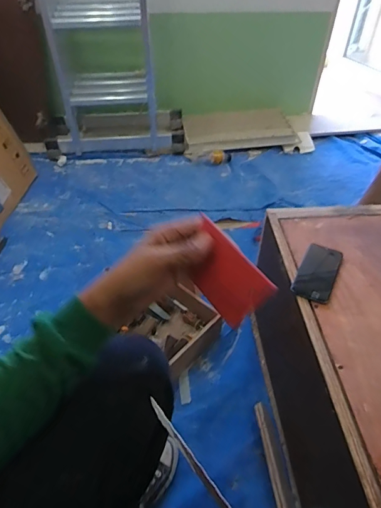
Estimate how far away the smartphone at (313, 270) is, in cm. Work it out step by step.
Opposite edges: (327, 247), (307, 300)
Actual span across the line of sight ~ 11.8 cm
Apparent span = sqrt((327 - 307)**2 + (300 - 247)**2) = 57 px
Focal length ~ 400 px
Depth = focal length * actual span / apparent span = 400 * 11.8 / 57 = 82.8 cm
